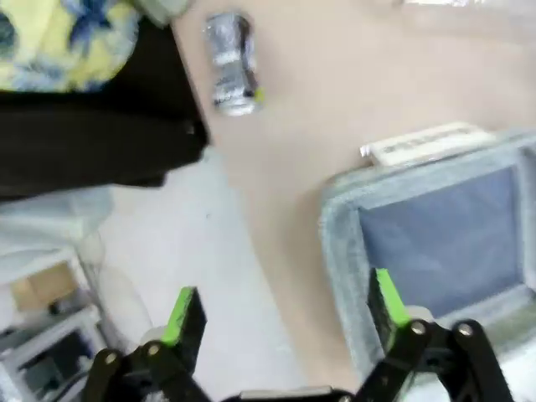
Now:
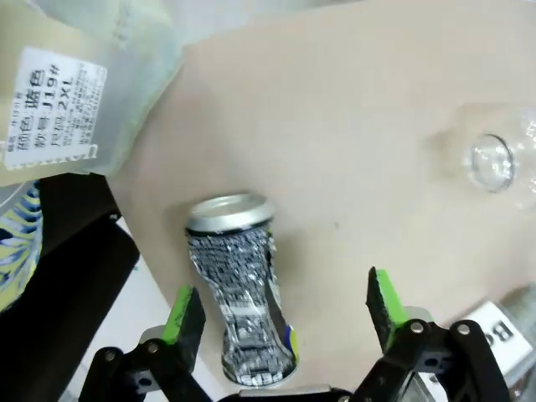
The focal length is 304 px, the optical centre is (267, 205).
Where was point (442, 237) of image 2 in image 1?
[388, 55]
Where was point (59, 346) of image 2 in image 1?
[119, 144]
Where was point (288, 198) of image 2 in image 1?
[270, 24]
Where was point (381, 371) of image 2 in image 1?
on the gripper
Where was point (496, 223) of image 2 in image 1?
[447, 57]
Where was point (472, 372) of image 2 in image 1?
on the gripper
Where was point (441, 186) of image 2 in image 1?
[380, 21]
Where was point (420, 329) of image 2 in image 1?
on the gripper
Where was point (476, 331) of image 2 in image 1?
on the gripper
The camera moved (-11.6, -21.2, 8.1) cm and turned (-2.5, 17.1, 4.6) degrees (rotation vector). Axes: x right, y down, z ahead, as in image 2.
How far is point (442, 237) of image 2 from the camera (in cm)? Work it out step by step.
Match in image 1: (388, 55)
Lens distortion: too large to triangulate
Depth by eye ≈ 22.3 cm
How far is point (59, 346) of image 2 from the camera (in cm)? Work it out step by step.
Match in image 1: (119, 144)
Lens distortion: too large to triangulate
Depth by eye ≈ 21.7 cm
